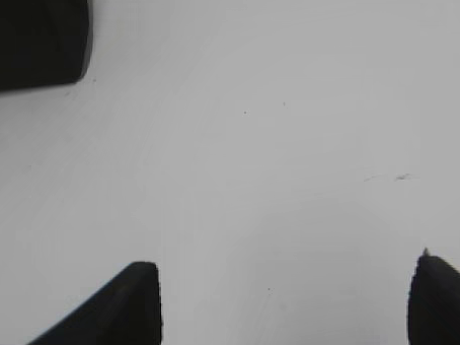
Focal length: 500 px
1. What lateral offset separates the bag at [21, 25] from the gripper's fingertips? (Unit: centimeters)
20 to the left
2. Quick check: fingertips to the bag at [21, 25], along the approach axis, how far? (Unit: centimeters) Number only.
31
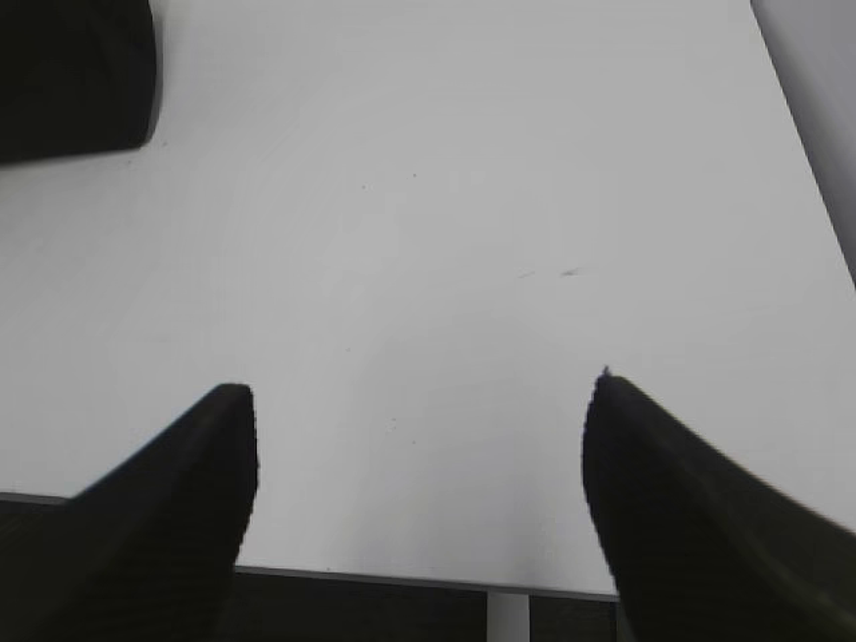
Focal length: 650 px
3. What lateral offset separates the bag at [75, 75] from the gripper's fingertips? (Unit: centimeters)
20 to the left
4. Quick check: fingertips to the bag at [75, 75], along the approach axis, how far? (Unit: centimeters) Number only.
32
